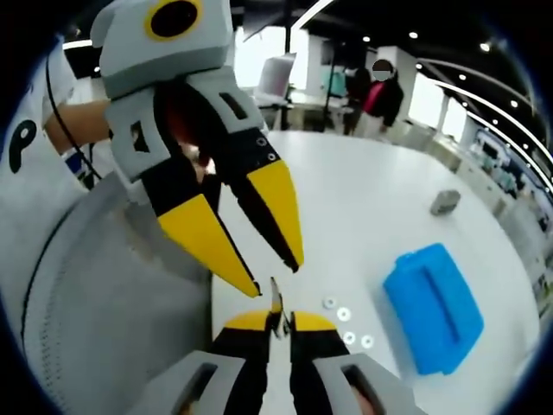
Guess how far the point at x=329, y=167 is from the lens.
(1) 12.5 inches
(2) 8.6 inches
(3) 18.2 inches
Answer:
3
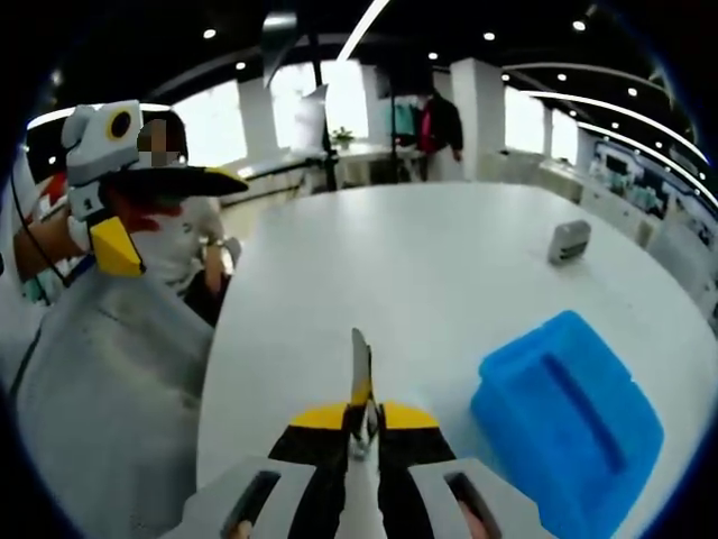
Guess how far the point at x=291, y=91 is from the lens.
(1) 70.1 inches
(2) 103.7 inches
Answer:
2
